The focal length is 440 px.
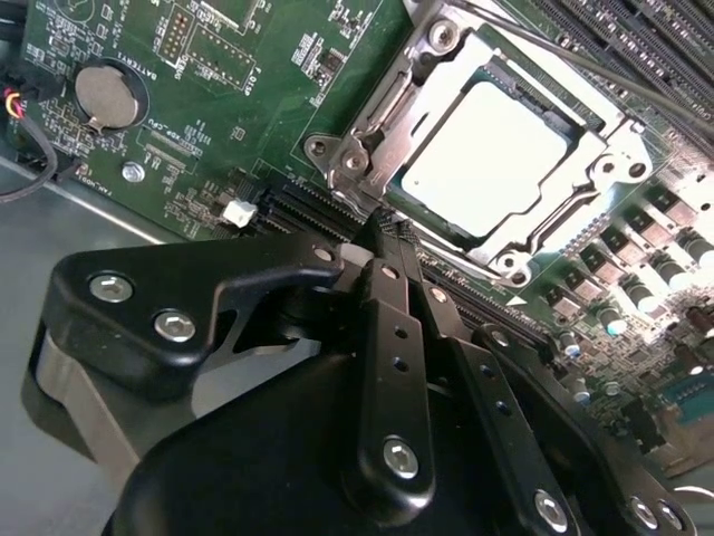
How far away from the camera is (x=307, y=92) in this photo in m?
0.143

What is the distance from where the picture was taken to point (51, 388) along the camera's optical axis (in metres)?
0.073

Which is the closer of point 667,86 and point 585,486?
point 585,486

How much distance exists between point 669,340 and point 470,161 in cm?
12.9

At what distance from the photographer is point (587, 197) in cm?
15.2

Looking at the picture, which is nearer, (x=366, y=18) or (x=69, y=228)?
(x=366, y=18)

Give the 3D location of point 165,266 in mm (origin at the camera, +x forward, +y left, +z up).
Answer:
(81, 35, 0)

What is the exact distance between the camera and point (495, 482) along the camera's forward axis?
6.8 cm

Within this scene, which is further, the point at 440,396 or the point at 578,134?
the point at 578,134

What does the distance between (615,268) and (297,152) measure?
0.125 m

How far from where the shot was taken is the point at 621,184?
153 millimetres

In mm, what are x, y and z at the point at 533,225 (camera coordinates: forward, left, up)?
(158, -64, 15)

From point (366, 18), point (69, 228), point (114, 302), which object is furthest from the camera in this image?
point (69, 228)

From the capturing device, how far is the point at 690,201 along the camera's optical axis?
0.155 m

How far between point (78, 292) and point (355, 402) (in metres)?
0.046

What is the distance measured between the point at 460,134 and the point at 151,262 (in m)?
0.101

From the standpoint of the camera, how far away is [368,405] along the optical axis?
6.9 centimetres

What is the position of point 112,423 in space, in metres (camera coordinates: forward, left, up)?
(0.063, 0.035, -0.023)

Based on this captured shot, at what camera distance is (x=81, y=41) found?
138 millimetres

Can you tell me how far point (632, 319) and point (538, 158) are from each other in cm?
9.3

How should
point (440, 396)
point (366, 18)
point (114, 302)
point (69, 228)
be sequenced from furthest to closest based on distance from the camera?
point (69, 228)
point (366, 18)
point (440, 396)
point (114, 302)

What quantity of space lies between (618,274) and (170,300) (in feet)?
0.524

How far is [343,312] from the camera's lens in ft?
0.370
